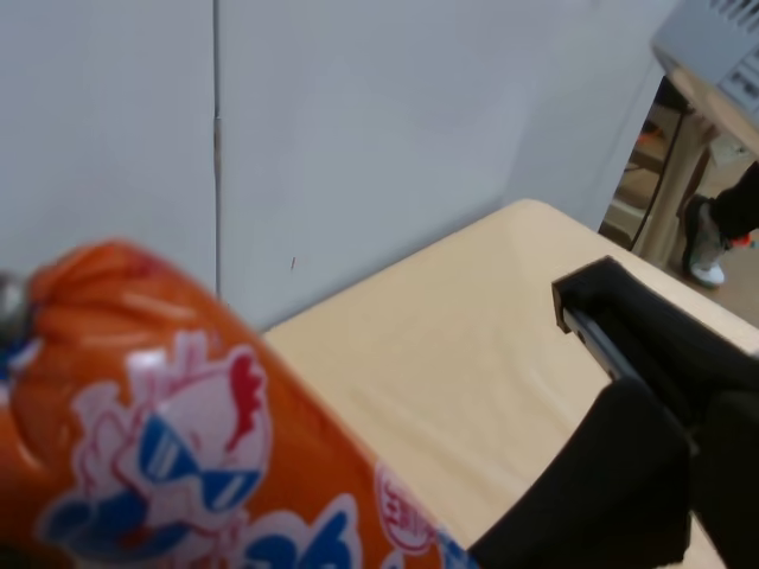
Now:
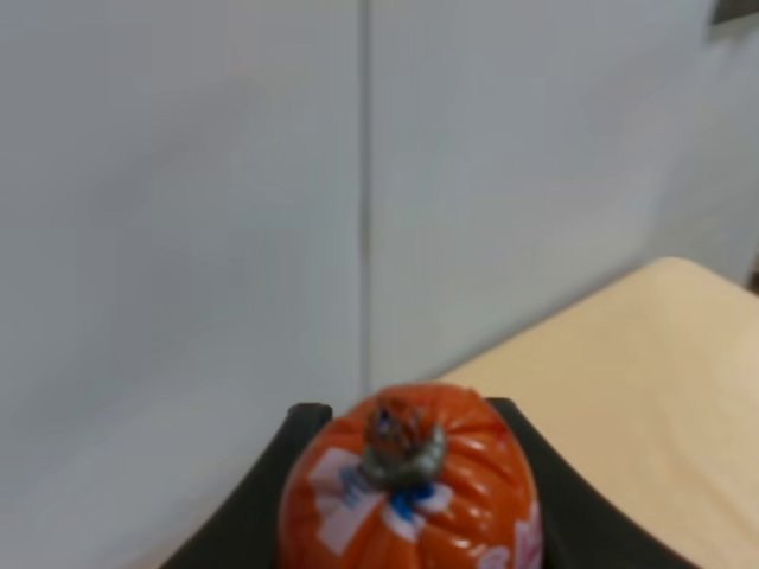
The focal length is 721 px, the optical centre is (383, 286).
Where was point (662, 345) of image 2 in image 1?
[517, 282]
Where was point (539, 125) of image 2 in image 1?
[401, 53]
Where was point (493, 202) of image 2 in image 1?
[355, 132]
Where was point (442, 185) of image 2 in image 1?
[301, 110]
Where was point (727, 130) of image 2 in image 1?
[583, 78]
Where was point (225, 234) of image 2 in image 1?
[53, 145]
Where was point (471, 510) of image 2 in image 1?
moved
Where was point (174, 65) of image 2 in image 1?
out of view
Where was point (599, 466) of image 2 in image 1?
[454, 395]
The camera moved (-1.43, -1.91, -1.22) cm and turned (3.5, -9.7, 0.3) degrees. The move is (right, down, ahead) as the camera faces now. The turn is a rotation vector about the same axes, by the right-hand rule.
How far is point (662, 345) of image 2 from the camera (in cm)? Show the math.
Match in image 1: (517, 282)
Lens distortion: small
Corrected for the turn = (517, 282) rotated by (-3.5, 9.7, -0.3) degrees = (649, 326)
Disparity in y = 326 - 345 = -19 px
Pixels from centre = 326 - 286 = 40 px
Depth = (focal length * move down - pixels from centre * move ahead) / disparity = (721 * (-1.91) - 40 * (-1.22)) / (-19) = (-1377.11 - (-48.8)) / (-19) = -1328.31 / (-19) = 69.9 cm
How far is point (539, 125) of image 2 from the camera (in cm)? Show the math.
Match in image 1: (401, 53)
Lens distortion: small
Corrected for the turn = (401, 53) rotated by (-3.5, 9.7, -0.3) degrees = (522, 97)
Disparity in y = 97 - 125 = -28 px
Pixels from centre = 97 - 286 = -189 px
Depth = (focal length * move down - pixels from centre * move ahead) / disparity = (721 * (-1.91) - (-189) * (-1.22)) / (-28) = (-1377.11 - 230.58) / (-28) = -1607.69 / (-28) = 57.4 cm
